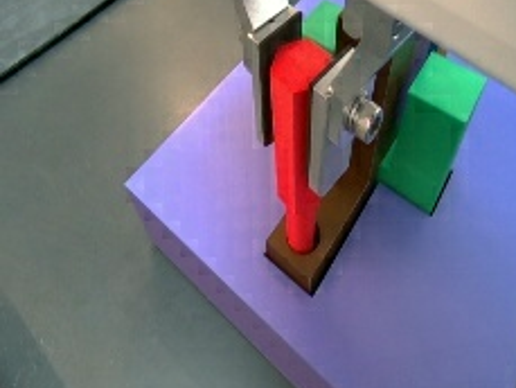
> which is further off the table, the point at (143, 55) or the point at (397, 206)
the point at (397, 206)
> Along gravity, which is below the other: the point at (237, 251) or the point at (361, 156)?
the point at (237, 251)
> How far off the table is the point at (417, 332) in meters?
0.053 metres
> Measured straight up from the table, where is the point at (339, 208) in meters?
0.063 metres
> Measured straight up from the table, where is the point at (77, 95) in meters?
0.000 metres
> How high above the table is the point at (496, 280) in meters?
0.053 metres
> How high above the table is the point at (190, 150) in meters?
0.053 metres
